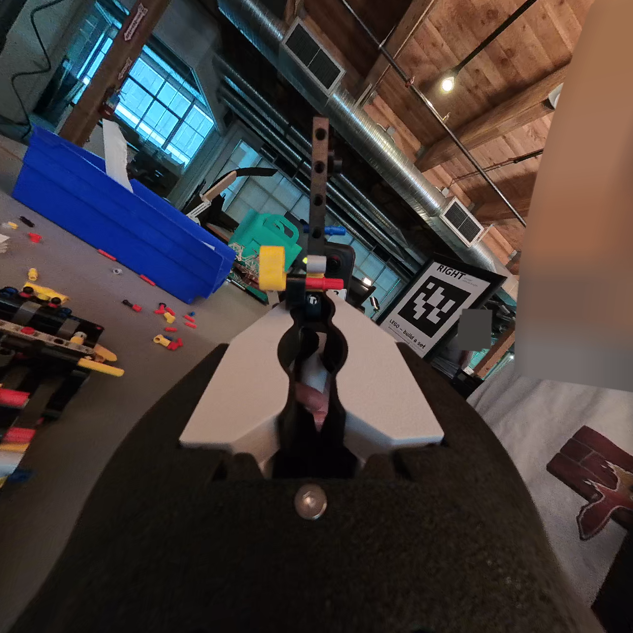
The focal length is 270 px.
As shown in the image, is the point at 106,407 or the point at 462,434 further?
the point at 106,407

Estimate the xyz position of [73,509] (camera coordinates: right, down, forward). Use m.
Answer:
(-0.119, 0.095, 0.130)

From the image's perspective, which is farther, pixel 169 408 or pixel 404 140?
pixel 404 140

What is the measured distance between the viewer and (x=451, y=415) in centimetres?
7.0

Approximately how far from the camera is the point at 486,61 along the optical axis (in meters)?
2.483

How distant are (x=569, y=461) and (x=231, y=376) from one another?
28.1 cm

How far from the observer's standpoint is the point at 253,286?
115.2 cm

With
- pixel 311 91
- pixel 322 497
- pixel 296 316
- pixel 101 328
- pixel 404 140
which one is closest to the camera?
pixel 322 497

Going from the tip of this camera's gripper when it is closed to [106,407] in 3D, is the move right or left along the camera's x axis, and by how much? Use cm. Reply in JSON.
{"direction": "left", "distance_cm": 15.0}

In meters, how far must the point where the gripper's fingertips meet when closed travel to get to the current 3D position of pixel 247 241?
1.247

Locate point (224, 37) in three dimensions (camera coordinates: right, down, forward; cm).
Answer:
(-151.0, -457.9, 435.2)

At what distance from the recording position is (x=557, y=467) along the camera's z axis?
21.5 cm

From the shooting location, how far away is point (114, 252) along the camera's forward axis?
0.403m

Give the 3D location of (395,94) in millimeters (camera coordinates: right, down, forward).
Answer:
(1041, -2932, 3502)

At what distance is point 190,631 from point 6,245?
1.230ft

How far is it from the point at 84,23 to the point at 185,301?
6.511 metres

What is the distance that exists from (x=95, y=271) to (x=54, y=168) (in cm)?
16.1

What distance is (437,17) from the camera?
2433mm

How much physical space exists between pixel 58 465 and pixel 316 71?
3.924m

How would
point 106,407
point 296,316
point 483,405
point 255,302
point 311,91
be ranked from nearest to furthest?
point 296,316, point 106,407, point 483,405, point 255,302, point 311,91

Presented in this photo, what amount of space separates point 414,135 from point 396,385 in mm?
4890

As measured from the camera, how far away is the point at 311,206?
132 millimetres

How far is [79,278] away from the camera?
30.4 centimetres

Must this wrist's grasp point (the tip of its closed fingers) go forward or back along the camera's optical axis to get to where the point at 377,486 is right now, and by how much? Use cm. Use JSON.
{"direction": "back", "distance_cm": 10.1}

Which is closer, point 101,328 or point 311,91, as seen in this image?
point 101,328

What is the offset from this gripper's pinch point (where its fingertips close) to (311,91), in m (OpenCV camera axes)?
(-0.060, -2.609, 2.939)

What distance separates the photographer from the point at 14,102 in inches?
138.81
